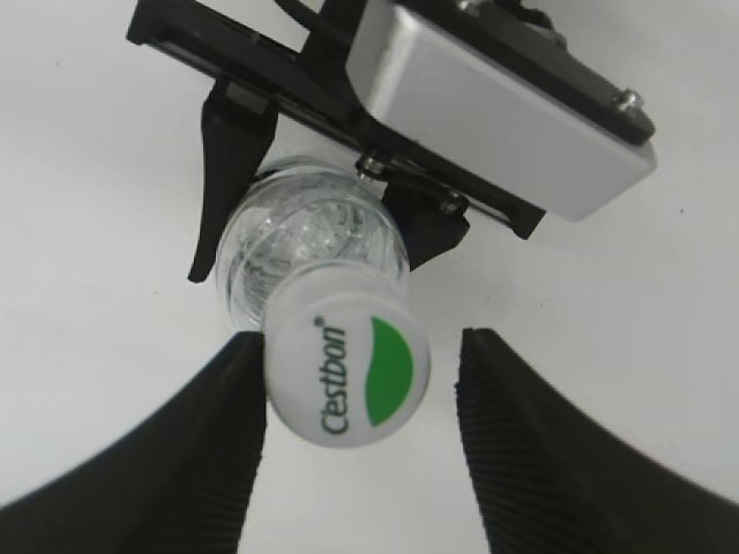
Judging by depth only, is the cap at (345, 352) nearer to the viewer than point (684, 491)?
No.
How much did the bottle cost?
I can't tell the price from a photo.
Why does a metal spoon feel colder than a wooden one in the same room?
Metal conducts heat away from your hand faster than wood does.
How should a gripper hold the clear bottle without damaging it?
Grip gently so it isn't crushed.
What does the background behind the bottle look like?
It is a plain, pale surface with hardly any markings.
